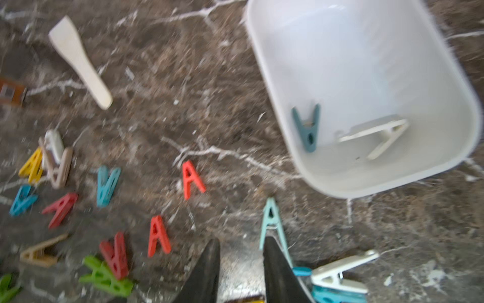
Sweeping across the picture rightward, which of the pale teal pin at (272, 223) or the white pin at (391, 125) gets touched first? the pale teal pin
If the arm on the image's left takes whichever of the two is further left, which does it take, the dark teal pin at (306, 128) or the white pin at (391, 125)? the dark teal pin
